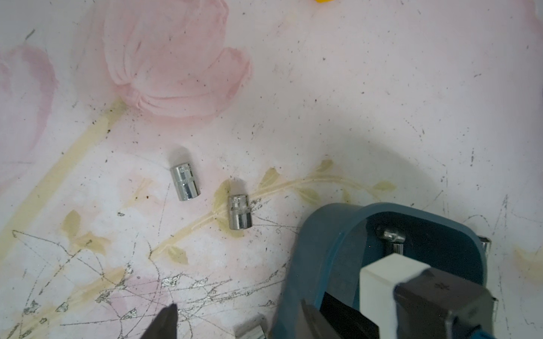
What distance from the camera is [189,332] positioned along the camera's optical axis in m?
0.206

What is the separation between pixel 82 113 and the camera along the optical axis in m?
0.168

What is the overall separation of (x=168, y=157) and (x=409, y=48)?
0.259m

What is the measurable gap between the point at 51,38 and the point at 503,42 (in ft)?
1.491

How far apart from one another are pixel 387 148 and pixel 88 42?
0.280 meters

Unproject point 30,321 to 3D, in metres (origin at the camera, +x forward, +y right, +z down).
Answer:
(0.159, -0.177, 0.105)

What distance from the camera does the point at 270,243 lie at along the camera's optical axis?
23.2 cm

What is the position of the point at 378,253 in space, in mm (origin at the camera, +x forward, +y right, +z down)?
(279, 109, 83)

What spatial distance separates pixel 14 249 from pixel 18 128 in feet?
0.264

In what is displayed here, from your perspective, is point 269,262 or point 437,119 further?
point 437,119

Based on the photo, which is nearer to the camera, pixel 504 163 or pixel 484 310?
pixel 484 310

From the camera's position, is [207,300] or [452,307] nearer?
[452,307]

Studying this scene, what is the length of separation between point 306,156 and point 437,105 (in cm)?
16.6

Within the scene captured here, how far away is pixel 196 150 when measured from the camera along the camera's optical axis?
0.201 m

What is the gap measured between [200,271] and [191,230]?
0.035 m

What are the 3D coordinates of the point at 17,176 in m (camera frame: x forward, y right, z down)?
(0.153, -0.177, 0.004)

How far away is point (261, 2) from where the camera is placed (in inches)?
8.52

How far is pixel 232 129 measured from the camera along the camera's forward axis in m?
0.212

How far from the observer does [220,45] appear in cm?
20.5

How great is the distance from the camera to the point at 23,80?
153 mm

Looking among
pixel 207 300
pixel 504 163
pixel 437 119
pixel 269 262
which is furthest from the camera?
pixel 504 163

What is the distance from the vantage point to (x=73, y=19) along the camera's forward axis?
163 mm

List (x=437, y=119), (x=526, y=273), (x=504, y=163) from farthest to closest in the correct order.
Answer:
(x=526, y=273) > (x=504, y=163) > (x=437, y=119)
